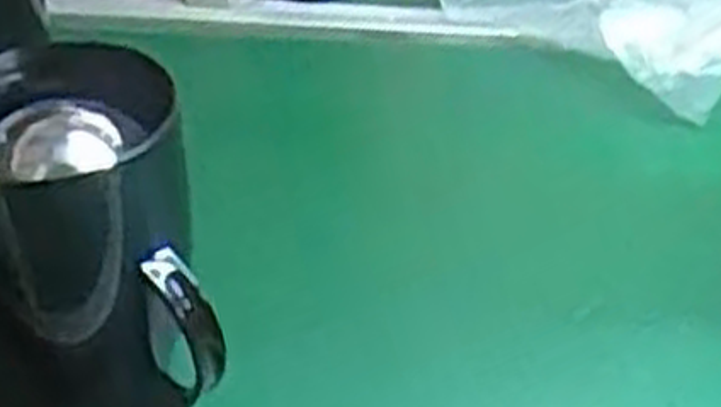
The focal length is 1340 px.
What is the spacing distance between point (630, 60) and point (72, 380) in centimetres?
47.1

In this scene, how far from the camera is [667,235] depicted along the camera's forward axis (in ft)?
2.88

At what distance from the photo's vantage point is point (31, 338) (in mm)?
778

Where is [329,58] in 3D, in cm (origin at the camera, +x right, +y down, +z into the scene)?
(-2.6, -12.0, 110.8)

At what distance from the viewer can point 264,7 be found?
1.13 m

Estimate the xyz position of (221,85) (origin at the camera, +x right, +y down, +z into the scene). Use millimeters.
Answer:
(-111, -94, 1069)

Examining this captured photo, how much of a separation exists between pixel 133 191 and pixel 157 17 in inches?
19.57

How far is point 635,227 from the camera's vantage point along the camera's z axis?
0.90 m

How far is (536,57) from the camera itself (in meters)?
1.07

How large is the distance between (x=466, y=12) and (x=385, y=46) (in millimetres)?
73

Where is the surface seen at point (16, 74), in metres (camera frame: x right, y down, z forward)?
(-0.186, -0.070, 0.722)

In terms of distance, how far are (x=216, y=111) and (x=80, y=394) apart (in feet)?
1.09

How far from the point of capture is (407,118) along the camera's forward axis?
3.461 feet

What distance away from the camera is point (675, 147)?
0.95 m

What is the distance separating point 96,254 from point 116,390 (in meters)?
0.12

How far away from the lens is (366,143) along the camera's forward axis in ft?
3.42

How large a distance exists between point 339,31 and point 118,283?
1.477ft

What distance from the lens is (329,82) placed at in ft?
3.59
